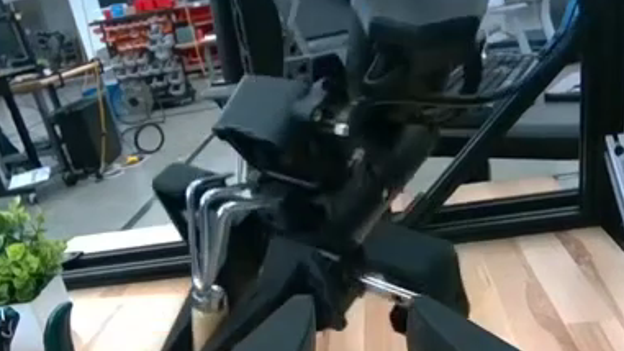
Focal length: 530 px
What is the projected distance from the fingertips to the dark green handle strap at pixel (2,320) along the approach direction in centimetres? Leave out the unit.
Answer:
11.9
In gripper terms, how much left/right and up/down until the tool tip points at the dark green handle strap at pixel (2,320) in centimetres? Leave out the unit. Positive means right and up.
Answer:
[-15.6, -7.0]
